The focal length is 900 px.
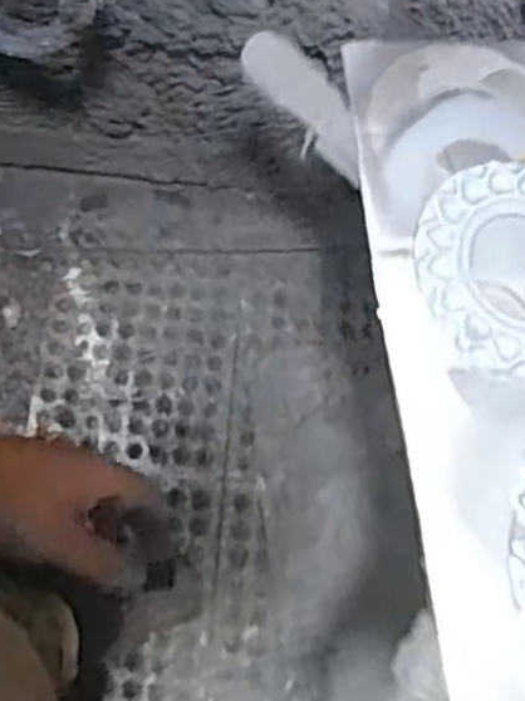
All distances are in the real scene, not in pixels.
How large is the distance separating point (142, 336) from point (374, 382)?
0.357 m

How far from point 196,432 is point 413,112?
2.531ft

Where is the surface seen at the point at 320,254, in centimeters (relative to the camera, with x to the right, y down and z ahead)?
(8.9, -15.3, 139.0)

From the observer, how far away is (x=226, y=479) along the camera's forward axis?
1362 millimetres

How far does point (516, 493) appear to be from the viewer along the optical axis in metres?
0.623

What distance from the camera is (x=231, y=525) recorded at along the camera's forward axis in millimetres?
1354

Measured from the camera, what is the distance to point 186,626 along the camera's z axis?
4.328ft

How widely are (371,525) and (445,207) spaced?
753mm

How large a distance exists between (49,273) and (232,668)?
0.624 meters

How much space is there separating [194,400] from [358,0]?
0.685 meters

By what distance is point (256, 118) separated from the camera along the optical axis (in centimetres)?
117.6

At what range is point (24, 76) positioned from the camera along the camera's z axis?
42.49 inches

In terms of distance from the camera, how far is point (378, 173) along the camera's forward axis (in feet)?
2.191

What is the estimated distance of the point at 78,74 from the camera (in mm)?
1070

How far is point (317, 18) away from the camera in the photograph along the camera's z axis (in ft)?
2.932

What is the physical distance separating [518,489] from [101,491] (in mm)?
273

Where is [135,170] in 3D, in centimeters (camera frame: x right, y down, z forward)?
(-20.1, -28.4, 137.1)

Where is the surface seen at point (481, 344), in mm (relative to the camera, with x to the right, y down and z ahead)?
(152, -8, 644)
